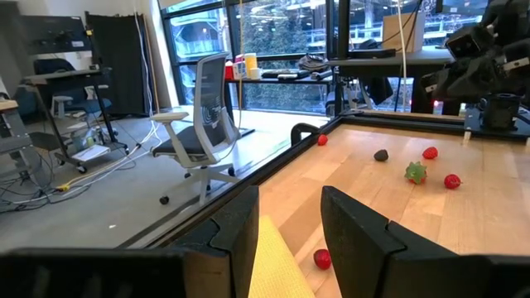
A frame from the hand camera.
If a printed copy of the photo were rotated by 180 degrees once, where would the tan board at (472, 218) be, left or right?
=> Left.
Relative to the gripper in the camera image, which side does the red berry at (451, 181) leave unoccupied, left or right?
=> Left.
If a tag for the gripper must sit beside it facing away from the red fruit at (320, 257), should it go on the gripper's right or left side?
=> Left.
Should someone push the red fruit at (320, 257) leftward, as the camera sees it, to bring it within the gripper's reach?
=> Yes.
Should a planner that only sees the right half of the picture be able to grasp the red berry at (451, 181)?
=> Yes.
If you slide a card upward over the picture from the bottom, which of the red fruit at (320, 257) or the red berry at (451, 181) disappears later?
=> The red berry.
